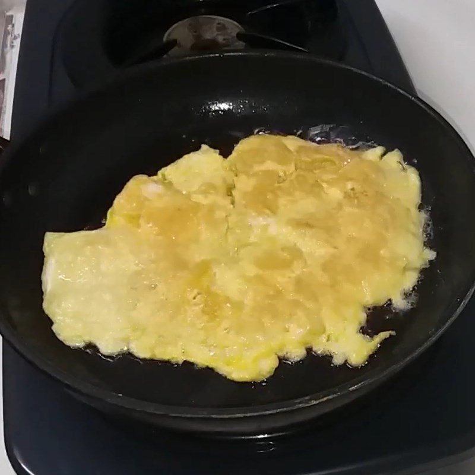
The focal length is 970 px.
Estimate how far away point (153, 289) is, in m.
0.60
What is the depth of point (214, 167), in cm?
66.7
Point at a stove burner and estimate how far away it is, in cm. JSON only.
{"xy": [203, 35], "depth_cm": 76.2}
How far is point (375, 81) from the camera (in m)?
0.67
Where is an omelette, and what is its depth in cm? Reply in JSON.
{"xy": [243, 259], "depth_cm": 61.4}
